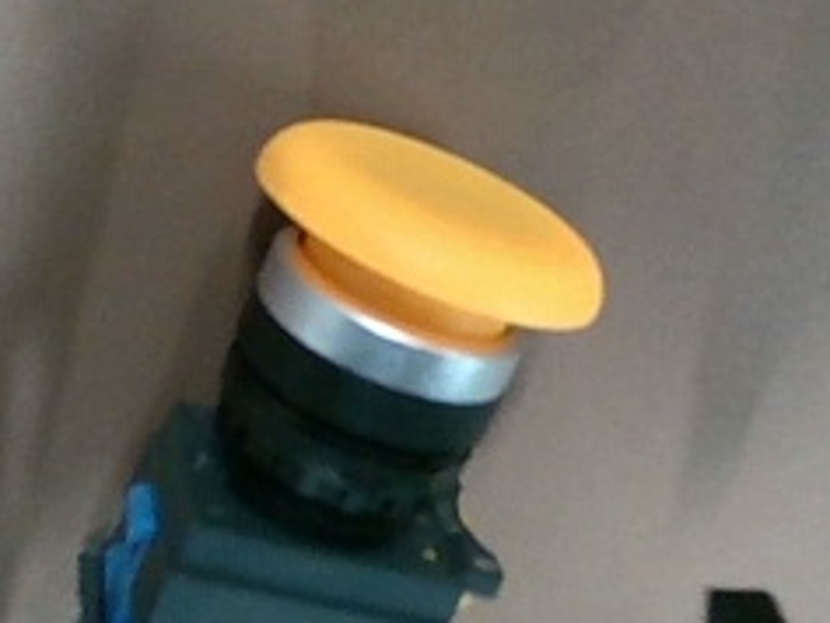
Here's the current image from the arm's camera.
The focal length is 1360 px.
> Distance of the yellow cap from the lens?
13.2 centimetres
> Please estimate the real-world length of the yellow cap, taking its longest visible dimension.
3.8 centimetres
